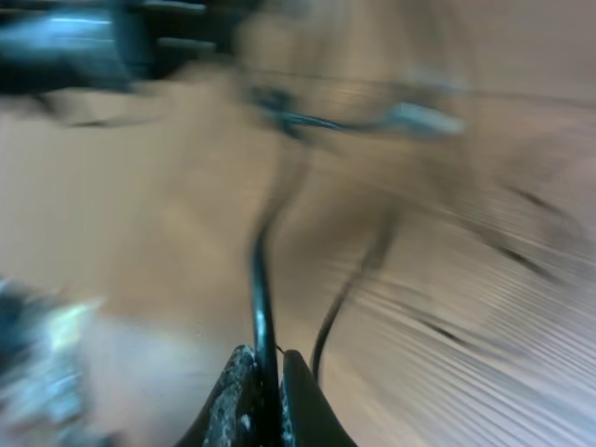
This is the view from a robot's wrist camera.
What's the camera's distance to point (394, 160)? approx. 55.5 centimetres
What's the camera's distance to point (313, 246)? approx. 57.6 centimetres
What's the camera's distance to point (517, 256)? approx. 40.0 centimetres
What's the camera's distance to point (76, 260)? approx. 95.8 centimetres
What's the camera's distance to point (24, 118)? approx. 80.5 centimetres
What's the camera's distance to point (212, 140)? approx. 93.8 centimetres
